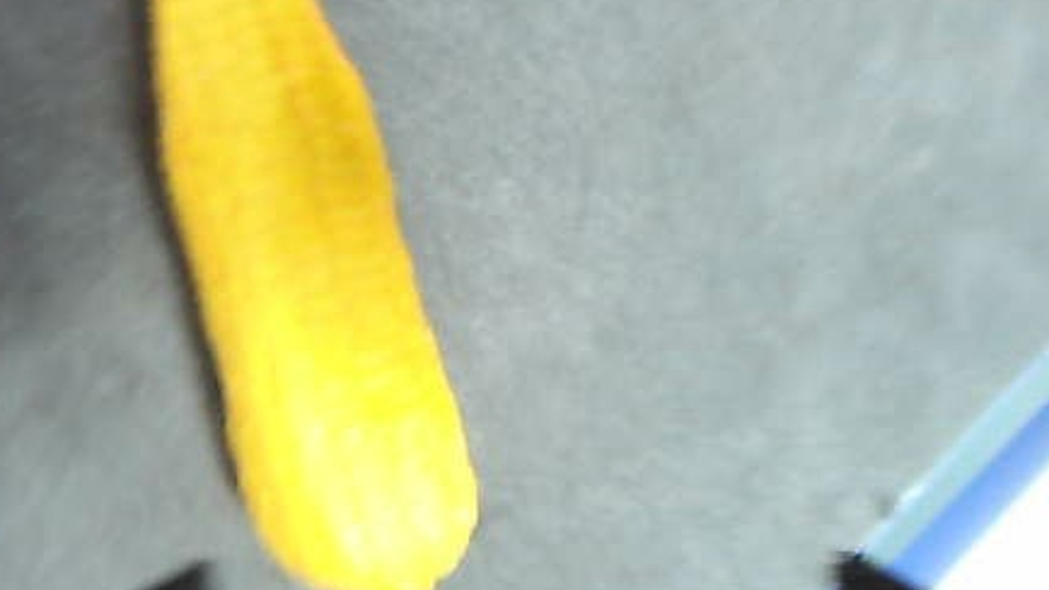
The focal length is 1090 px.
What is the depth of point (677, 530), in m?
0.282
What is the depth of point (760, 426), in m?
0.295
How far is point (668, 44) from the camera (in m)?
0.282
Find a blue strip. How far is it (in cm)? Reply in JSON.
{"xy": [965, 518], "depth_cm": 33.6}
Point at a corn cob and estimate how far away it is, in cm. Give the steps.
Pixel: (305, 264)
Opposite edges: (192, 288), (402, 232)
Size in the image = √((402 − 192)² + (288 − 232)²) = 217 px
Real size ≈ 4.1 cm
Distance = focal length × real size ÷ size in the image = 1090 × 4.1 ÷ 217 = 20.6 cm
